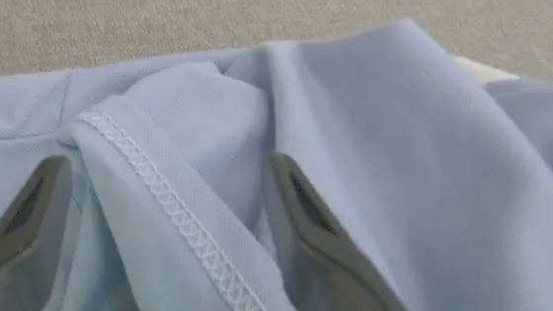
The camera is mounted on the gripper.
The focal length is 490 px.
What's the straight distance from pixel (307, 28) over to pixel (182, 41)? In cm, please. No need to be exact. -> 6
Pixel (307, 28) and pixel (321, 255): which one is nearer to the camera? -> pixel (321, 255)
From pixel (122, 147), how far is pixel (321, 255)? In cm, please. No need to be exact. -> 6
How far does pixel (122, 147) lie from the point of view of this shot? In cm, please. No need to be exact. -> 12
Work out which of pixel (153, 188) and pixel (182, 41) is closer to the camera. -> pixel (153, 188)
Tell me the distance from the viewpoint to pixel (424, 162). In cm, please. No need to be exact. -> 14
